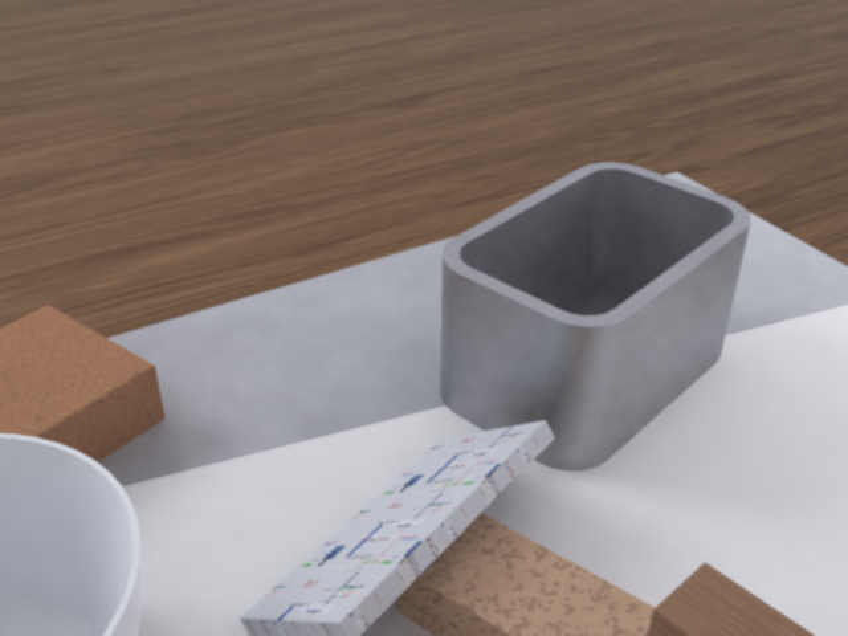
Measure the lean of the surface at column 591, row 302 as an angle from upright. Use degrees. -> About 90 degrees
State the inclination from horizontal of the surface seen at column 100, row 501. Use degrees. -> About 81 degrees
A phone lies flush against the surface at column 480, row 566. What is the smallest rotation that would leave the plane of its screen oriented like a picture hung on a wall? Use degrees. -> About 90 degrees
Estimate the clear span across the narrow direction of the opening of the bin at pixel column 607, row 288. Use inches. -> About 3.5 inches
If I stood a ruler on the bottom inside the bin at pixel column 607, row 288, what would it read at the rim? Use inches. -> About 3.1 inches
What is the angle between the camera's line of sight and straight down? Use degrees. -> About 55 degrees
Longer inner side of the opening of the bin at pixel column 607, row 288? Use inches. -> About 5.7 inches
